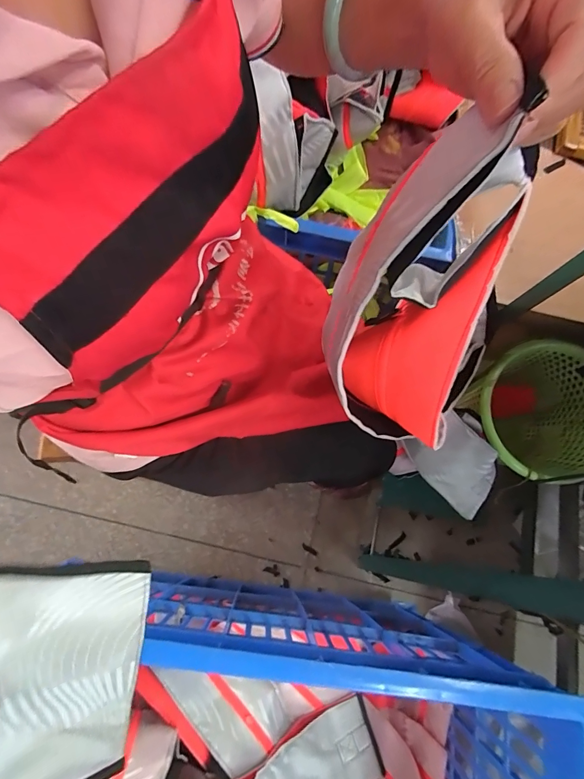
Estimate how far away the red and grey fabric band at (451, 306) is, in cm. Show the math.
Edge pixels: (533, 71), (427, 446)
Physical size ~ 32.8 cm
Size in the image = sqrt((533 - 427)**2 + (446 - 71)**2) = 390 px
Focal length ~ 370 px
Depth = focal length * physical size / size in the image = 370 * 32.8 / 390 = 31.1 cm
